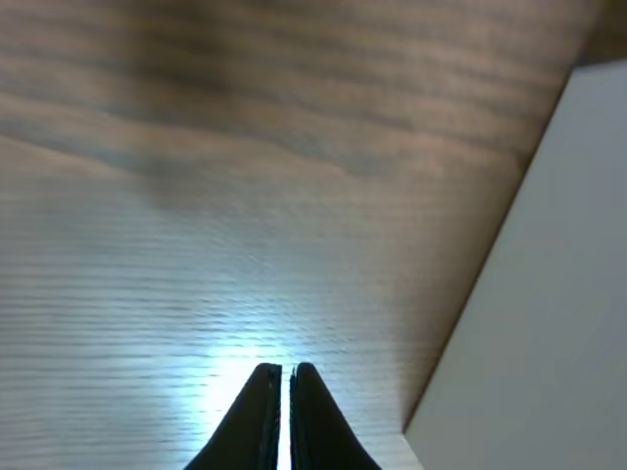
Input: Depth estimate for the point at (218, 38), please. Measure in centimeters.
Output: Around 15.3 cm.
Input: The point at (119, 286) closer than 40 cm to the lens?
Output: yep
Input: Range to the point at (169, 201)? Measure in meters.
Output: Estimated at 0.161 m.
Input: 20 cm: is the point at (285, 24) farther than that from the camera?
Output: nope
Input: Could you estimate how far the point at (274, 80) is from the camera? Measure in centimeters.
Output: Around 16.1 cm.
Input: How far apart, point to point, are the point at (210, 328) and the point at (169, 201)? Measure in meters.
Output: 0.057 m or so.
